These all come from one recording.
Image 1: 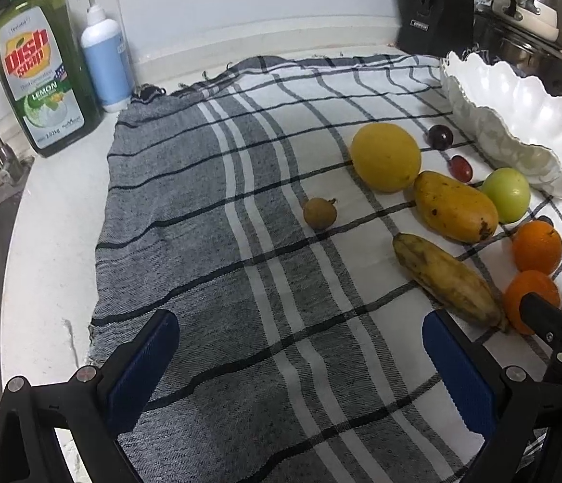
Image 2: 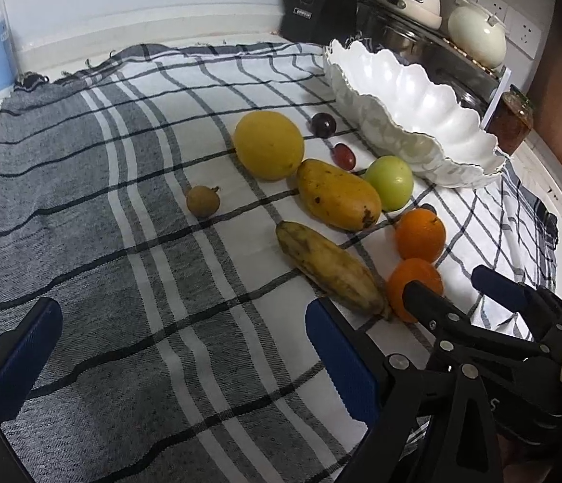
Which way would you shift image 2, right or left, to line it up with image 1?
right
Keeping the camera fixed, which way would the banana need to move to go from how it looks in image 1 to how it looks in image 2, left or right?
left
